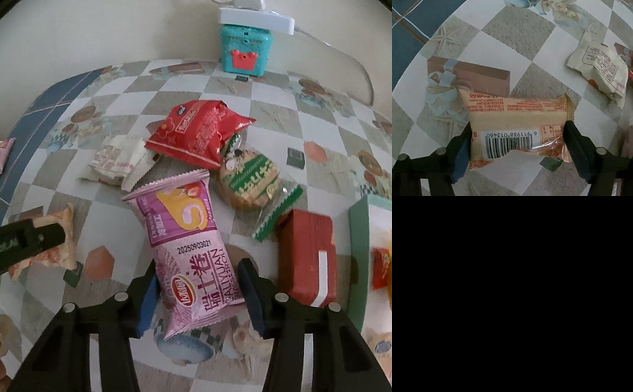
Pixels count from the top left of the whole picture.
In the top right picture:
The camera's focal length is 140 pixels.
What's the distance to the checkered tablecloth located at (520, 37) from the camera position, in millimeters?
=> about 143 millimeters
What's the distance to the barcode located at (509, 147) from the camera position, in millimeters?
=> about 90 millimeters
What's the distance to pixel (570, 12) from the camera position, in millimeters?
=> about 155 millimeters
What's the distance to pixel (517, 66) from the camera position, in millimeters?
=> about 139 millimeters
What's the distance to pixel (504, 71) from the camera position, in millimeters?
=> about 137 millimeters
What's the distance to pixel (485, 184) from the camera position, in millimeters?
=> about 120 millimeters
